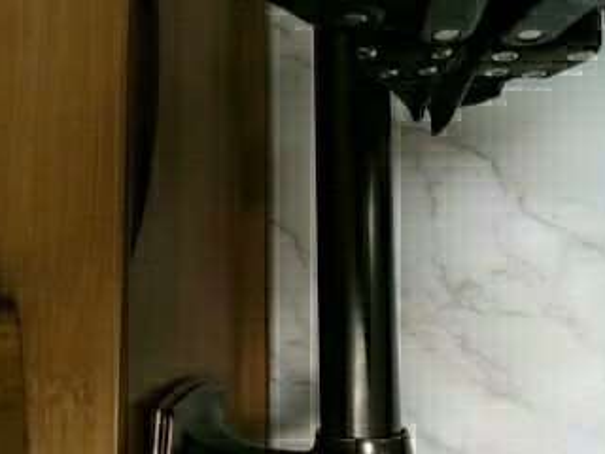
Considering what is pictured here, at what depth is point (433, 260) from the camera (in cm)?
23.4

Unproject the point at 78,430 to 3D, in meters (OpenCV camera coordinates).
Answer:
(-0.041, 0.038, 0.109)

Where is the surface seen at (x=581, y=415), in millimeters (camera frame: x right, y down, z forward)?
(104, 70, 218)

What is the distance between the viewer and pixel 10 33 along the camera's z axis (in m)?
0.123

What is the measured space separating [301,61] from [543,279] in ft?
0.438

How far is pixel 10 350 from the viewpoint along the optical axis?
109 millimetres

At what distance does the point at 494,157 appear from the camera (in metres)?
0.234

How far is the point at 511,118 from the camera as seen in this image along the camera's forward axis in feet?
0.771

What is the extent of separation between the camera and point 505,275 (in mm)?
228

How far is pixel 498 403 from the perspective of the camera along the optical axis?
0.224m

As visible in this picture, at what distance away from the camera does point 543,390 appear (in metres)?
0.221

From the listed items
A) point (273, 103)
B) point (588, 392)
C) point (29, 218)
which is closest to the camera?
point (29, 218)

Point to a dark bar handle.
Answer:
[356, 263]

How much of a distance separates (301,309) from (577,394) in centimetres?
10.9

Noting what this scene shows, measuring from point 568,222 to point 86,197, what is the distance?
183mm

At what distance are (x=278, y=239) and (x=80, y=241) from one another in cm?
13.2

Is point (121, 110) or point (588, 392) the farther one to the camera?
point (588, 392)

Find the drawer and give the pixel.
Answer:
(205, 235)

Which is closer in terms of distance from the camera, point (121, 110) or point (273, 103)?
point (121, 110)
